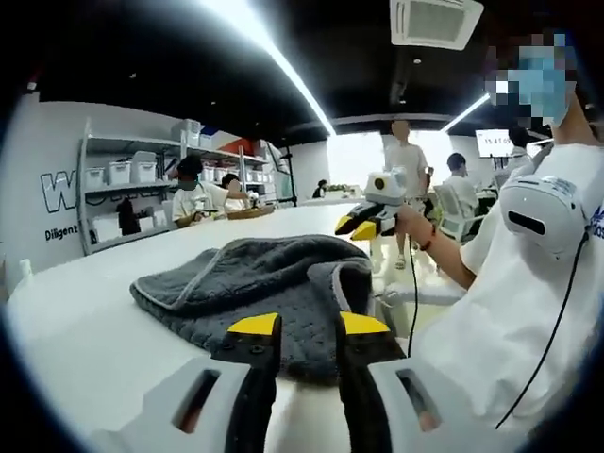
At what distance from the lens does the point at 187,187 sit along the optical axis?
1.595m

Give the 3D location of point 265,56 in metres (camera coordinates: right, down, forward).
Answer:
(-0.531, -2.272, 1.915)

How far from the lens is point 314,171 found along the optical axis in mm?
5771

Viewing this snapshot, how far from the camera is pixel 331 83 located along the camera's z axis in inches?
116.80

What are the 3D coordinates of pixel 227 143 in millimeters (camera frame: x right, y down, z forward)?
(-1791, -1891, 4103)

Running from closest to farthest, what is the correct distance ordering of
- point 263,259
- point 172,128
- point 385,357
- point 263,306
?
point 385,357, point 263,306, point 263,259, point 172,128

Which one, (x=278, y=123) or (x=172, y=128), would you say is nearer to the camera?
(x=172, y=128)

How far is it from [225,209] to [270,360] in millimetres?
2205

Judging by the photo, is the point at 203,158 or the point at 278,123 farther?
the point at 278,123

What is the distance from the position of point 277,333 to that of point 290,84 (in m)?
3.671

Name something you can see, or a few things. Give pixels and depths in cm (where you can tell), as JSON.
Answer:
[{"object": "white table", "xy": [66, 330]}, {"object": "grey towel", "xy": [250, 283], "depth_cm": 21.4}, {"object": "person", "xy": [528, 311]}]

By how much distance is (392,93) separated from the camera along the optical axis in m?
3.231

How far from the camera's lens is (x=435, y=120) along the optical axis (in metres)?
4.145

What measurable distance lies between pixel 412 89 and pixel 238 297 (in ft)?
14.950

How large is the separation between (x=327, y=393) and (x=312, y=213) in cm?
118.0

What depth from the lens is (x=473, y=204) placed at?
1.376m

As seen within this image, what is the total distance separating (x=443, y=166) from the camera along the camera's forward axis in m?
4.823

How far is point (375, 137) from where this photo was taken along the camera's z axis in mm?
5362
